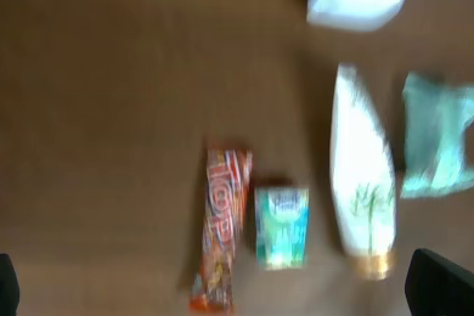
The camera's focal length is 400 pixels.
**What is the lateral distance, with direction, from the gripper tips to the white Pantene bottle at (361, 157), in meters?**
Best guess: 0.146 m right.

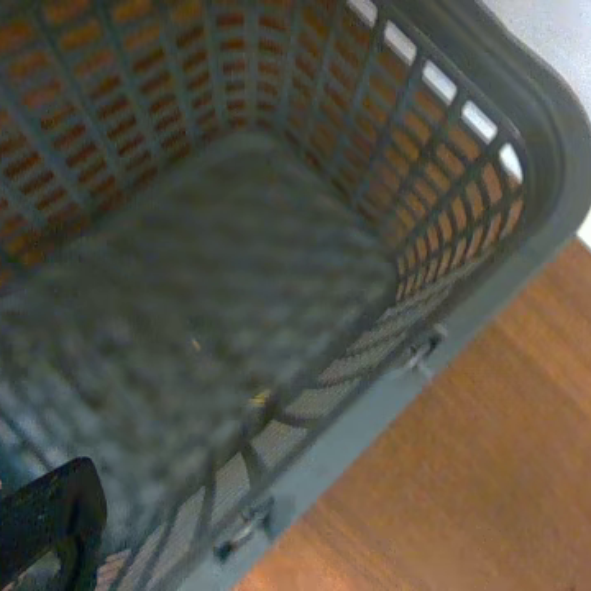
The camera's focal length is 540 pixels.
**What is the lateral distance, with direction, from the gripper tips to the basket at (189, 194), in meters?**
Best guess: 0.167 m left.

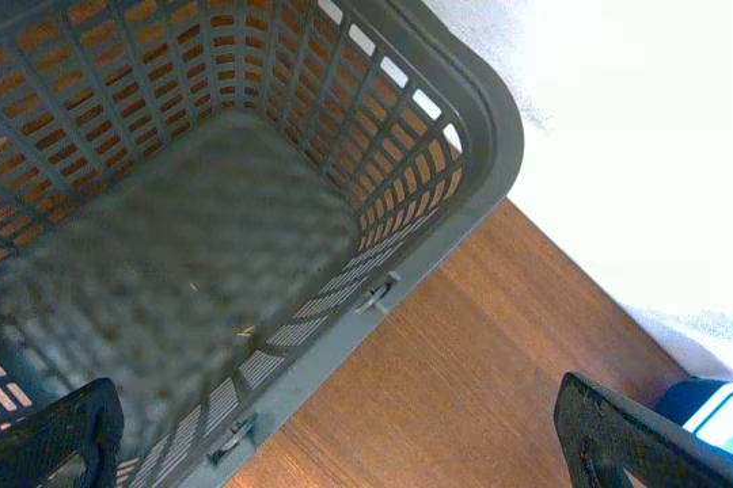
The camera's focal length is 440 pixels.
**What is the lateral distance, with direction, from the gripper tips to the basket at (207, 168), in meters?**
Best guess: 0.152 m left.

